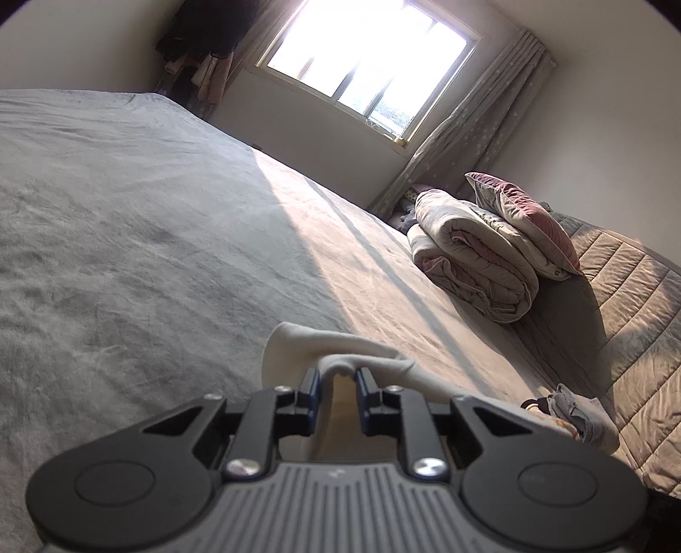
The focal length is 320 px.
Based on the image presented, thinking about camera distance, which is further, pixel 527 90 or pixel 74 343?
pixel 527 90

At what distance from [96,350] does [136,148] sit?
570 mm

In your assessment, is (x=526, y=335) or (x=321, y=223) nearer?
(x=321, y=223)

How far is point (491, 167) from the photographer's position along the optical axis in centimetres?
220.3

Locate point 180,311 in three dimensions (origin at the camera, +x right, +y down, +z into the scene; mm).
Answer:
(-142, 10, 267)

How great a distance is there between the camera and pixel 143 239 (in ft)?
1.046

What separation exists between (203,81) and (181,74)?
0.207 metres

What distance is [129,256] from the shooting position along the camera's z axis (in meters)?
0.280

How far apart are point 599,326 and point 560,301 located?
22.4 centimetres

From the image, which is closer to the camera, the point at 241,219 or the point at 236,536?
the point at 236,536

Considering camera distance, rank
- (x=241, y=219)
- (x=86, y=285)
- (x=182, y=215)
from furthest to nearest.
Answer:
(x=241, y=219) → (x=182, y=215) → (x=86, y=285)

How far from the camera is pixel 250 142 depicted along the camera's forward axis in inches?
86.28

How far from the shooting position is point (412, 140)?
2216 millimetres

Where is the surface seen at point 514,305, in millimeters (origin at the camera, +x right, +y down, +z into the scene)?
(669, 20, 1062)

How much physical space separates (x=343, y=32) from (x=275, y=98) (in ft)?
2.696

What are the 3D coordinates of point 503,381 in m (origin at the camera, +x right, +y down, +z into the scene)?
(0.367, 0.178, 0.612)

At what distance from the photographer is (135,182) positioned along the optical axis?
15.96 inches

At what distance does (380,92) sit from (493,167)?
1.091 meters

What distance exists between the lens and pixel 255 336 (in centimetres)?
30.6

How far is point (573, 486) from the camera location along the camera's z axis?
1.71 inches

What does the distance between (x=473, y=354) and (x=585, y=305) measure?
694 millimetres

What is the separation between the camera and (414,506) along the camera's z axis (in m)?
0.049

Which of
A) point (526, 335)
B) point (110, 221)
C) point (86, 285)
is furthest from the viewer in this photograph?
point (526, 335)
